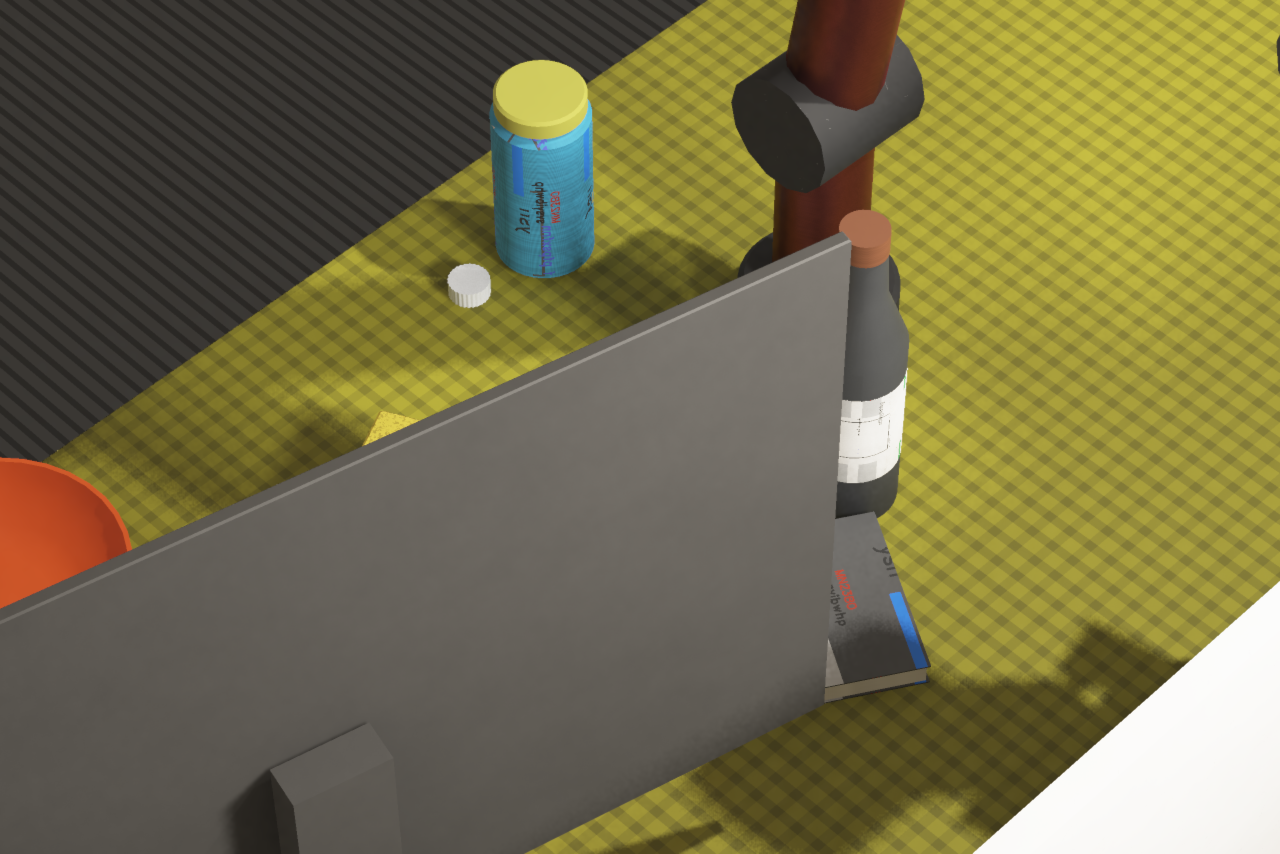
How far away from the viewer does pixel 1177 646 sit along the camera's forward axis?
2.191m

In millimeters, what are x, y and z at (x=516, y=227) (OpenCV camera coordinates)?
(-79, -127, 2349)

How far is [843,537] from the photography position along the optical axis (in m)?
2.225

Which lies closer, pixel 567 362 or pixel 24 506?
pixel 567 362

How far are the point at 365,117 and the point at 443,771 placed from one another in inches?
78.52

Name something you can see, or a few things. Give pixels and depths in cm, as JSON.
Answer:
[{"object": "jar", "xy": [542, 169], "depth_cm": 230.3}]

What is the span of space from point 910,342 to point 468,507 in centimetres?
66.9

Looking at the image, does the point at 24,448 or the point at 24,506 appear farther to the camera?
the point at 24,448

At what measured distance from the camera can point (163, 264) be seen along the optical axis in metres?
3.669

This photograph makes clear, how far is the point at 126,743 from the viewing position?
1719 millimetres

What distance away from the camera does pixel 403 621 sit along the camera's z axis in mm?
1772

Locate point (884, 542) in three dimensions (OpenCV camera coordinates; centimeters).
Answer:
(14.8, 7.0, 222.2)

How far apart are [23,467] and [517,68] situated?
39.5 cm

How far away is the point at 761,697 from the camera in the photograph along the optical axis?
2.001 m

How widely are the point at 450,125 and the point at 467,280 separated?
144.5 cm

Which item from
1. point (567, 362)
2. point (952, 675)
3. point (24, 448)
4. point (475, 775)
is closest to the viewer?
point (567, 362)

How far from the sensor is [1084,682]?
2.174m

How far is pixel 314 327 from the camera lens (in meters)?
2.359
